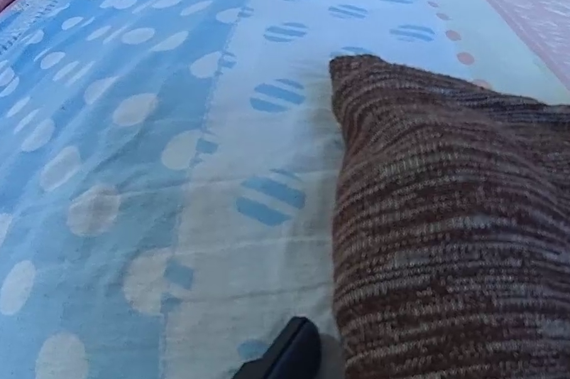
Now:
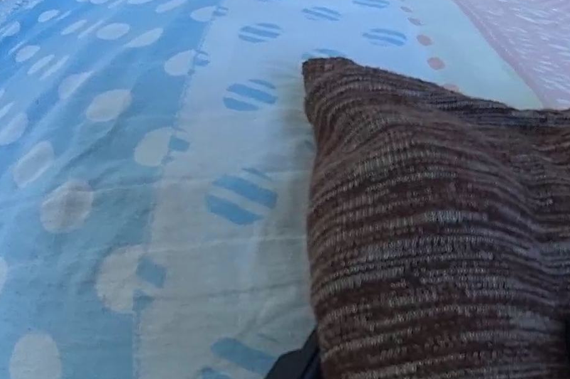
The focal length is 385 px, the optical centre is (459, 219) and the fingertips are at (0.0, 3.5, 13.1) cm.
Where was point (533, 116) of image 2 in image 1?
[565, 111]
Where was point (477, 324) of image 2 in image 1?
[504, 334]
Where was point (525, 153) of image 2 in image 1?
[557, 151]
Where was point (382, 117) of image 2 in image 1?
[409, 117]
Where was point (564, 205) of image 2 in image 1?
out of view
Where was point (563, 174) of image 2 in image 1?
out of view
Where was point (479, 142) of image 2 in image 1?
[510, 142]
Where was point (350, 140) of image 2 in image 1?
[377, 140]
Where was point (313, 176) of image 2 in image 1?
[340, 177]
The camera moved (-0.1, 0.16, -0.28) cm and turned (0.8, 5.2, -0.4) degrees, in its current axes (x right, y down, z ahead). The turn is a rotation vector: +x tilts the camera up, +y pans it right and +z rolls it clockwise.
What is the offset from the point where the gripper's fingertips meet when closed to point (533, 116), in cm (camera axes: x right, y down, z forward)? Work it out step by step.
In image 1: (565, 111)
Lens distortion: small
Without the rotation = (565, 111) rotated by (-0.8, -5.2, 0.4) degrees = (529, 120)
Parallax in x = 529 − 533 = -4 px, too small to triangulate
Depth by eye ≈ 16.3 cm
Right of the camera ≈ 3.3 cm
Down from the camera ≈ -4.5 cm
From the fingertips = (right, down, depth) − fingertips = (3.3, -4.5, 16.3) − (0.0, 3.5, 13.1) = (3.3, -8.0, 3.2) cm
Between the fingers? no
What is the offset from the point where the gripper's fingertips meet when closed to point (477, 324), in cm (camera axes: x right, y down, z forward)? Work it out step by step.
In image 1: (504, 334)
Lens distortion: too large to triangulate
Depth by eye ≈ 8.7 cm
Right of the camera = (x − centre x) × depth / focal length = (477 − 459) × 8.7 / 385 = 0.4 cm
Down from the camera = (y − centre y) × depth / focal length = (324 − 219) × 8.7 / 385 = 2.4 cm
From the fingertips = (right, down, depth) − fingertips = (0.4, 2.4, 8.7) − (0.0, 3.5, 13.1) = (0.4, -1.1, -4.4) cm
Between the fingers? no
